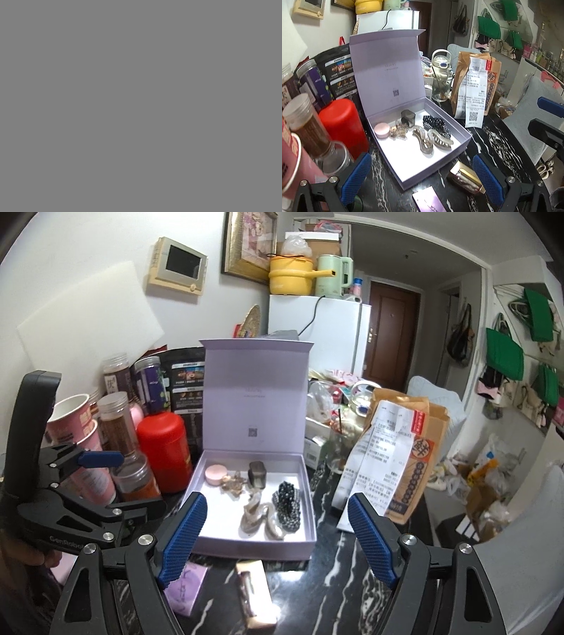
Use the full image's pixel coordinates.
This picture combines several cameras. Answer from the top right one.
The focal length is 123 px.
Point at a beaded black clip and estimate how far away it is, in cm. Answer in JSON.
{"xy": [437, 125], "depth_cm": 36.2}
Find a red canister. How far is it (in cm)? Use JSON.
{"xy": [342, 126], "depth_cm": 21.0}
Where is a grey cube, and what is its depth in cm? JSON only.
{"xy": [408, 116], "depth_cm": 37.6}
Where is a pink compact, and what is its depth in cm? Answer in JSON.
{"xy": [382, 130], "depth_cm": 35.4}
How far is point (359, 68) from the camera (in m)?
0.289
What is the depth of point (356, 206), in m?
0.174
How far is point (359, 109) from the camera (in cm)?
33.5
